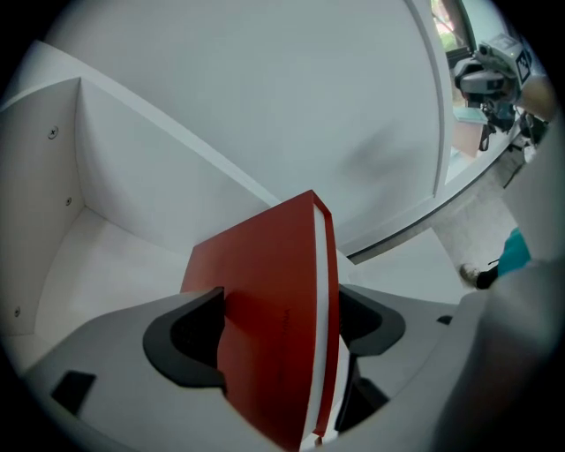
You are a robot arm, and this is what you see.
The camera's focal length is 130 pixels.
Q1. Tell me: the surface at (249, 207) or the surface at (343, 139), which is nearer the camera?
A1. The surface at (249, 207), by the look of it.

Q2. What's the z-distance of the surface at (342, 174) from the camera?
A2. Looks like 0.54 m.

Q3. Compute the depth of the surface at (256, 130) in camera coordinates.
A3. 0.37 m or so.

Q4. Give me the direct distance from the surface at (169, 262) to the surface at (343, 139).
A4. Somewhere around 0.64 m.

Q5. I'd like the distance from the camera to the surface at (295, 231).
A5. Estimated at 0.09 m.

